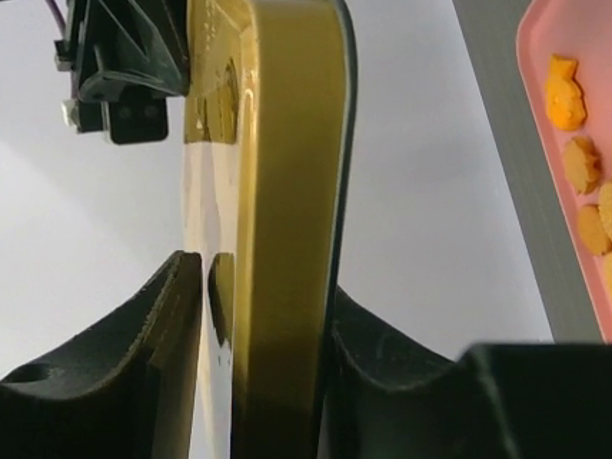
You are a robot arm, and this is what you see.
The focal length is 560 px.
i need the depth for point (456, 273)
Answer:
That's 69.0 cm.
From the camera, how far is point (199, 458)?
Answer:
I'd say 66.8 cm.
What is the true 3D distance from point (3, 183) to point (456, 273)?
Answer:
61.2 cm or so.
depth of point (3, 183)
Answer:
Roughly 74.4 cm from the viewpoint.
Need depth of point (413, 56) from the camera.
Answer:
Approximately 74.7 cm.
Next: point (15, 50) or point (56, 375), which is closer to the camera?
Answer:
That would be point (56, 375).
